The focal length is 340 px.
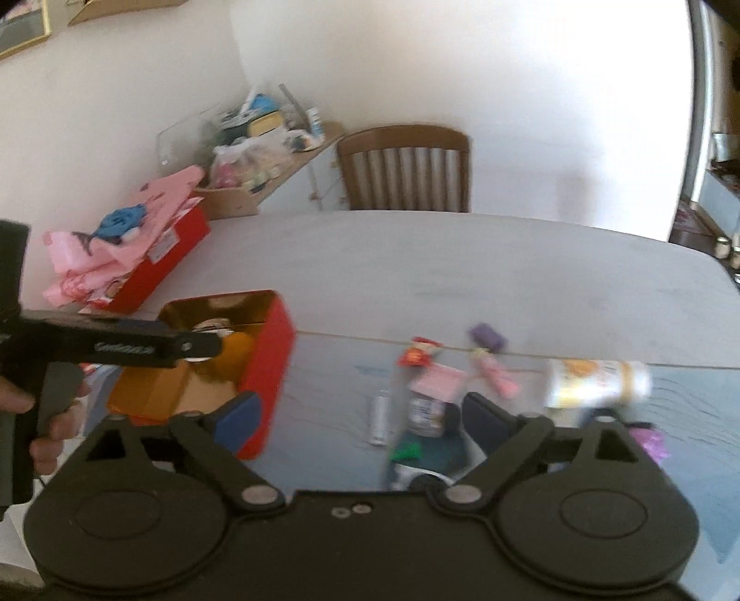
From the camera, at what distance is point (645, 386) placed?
23.1 centimetres

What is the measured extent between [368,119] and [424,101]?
8.31 inches

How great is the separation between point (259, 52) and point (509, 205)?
1.093 m

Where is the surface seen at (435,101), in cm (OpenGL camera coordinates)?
(24.1, 70.5, -96.0)

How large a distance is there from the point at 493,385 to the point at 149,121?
3.259 ft

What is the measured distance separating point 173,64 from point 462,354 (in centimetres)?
108.9

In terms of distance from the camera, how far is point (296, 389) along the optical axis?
35.8 cm

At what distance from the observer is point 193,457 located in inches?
2.57

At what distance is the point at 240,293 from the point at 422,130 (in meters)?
0.878

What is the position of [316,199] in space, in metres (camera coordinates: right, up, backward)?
(-0.138, 0.350, -0.988)

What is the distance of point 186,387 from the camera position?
1.271 feet

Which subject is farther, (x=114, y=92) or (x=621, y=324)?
(x=114, y=92)

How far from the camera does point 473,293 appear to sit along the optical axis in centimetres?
41.7

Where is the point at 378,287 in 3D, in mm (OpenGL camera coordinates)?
(22, 37, -459)

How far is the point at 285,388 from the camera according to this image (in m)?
0.362

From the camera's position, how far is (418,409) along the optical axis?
0.298 meters

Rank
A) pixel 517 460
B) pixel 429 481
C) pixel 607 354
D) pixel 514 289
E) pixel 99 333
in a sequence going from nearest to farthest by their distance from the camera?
pixel 517 460 < pixel 99 333 < pixel 429 481 < pixel 607 354 < pixel 514 289

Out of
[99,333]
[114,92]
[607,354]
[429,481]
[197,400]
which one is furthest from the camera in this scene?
[114,92]

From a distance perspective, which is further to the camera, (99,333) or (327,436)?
(327,436)

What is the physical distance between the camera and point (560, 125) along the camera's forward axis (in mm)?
866

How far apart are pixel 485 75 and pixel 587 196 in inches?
21.93

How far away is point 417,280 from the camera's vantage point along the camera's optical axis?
17.93 inches

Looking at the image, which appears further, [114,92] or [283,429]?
[114,92]
